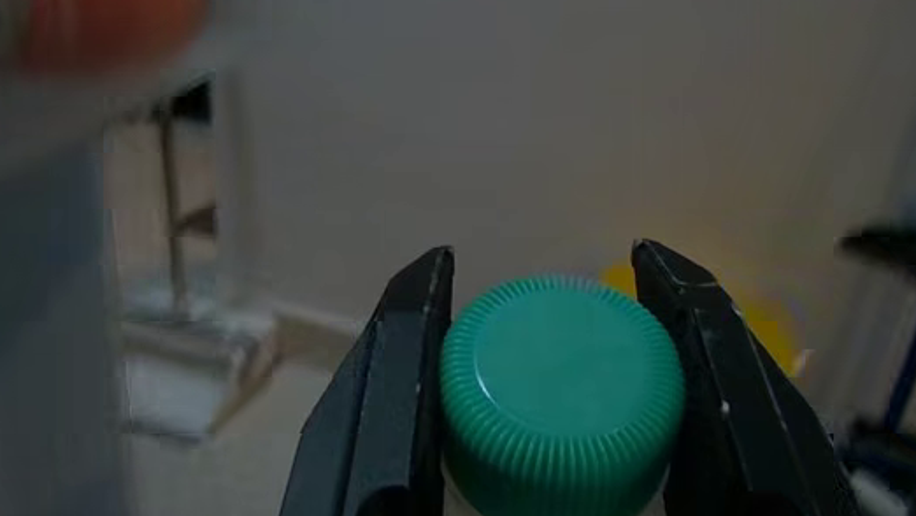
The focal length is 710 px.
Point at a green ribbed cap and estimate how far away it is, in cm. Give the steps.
Position in the image: (560, 369)
Opposite edges: (444, 408), (681, 408)
Apparent size = 681 − 444 = 237 px
Real size ≈ 2.5 cm
Depth = focal length × real size / apparent size = 710 × 2.5 / 237 = 7.5 cm
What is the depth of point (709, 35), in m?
0.827
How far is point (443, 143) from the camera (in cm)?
92.4
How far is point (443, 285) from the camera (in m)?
0.096
